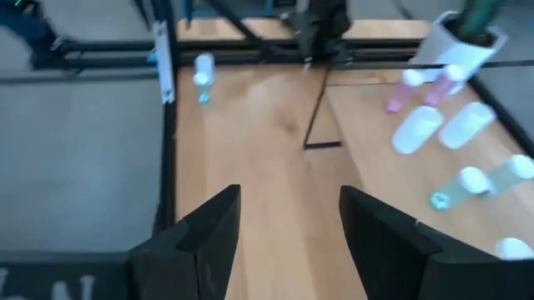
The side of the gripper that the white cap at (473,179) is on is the right.
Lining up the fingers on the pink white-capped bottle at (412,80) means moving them 17.5 centimetres to the right and 1.8 centimetres up.
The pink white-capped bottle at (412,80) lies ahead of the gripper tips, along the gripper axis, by 25.8 centimetres.
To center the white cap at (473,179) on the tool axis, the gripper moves 19.6 centimetres to the right and 6.6 centimetres down.
